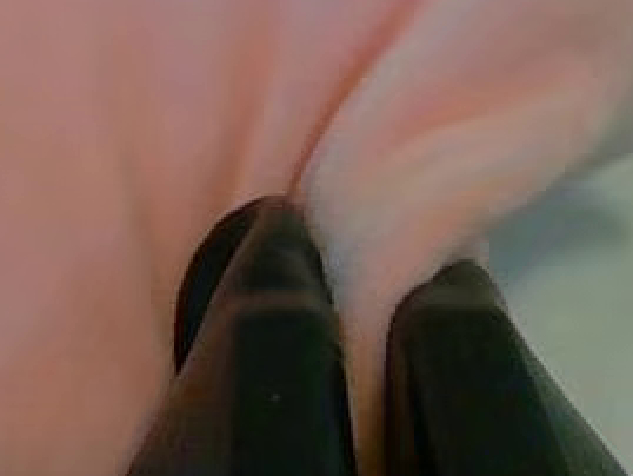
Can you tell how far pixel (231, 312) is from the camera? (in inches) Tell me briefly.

Seen from the camera, pixel (231, 312) lies at a depth of 2.9 inches.

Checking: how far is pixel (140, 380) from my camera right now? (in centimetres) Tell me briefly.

Pixel (140, 380) lies at roughly 8.8 centimetres from the camera.

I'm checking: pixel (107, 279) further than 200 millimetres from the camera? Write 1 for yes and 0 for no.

0

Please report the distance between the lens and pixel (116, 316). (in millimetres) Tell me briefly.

From where the picture was taken, pixel (116, 316) is about 92 millimetres away.

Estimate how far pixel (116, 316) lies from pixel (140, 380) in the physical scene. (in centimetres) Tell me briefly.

The straight-line distance between pixel (140, 380) and pixel (116, 316) is 0.8 centimetres.

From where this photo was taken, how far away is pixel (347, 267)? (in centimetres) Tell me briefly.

Pixel (347, 267) is at a depth of 8.1 centimetres.

